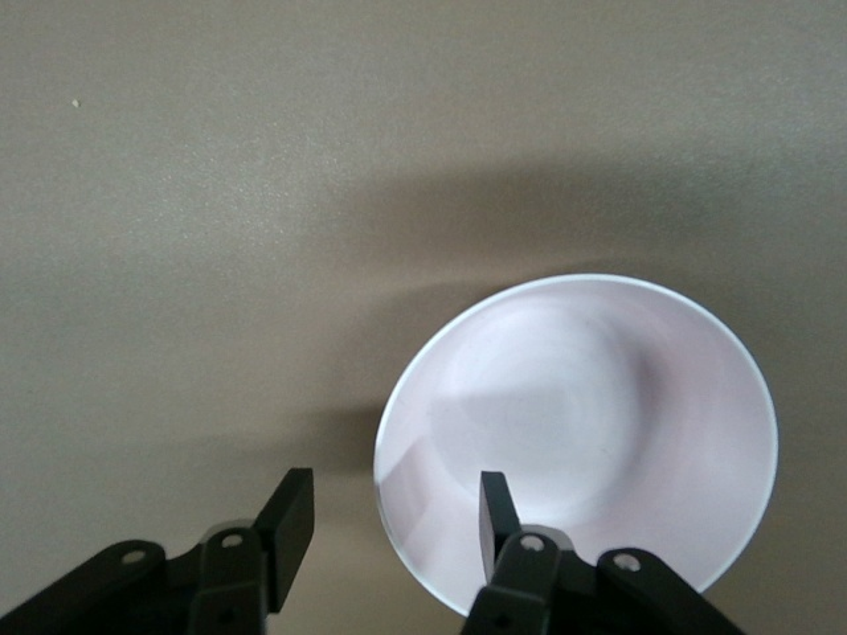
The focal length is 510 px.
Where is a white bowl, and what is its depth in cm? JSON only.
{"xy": [618, 406], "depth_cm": 18.6}
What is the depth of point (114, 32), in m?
0.161
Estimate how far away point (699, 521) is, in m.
0.163
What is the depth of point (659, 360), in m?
0.179
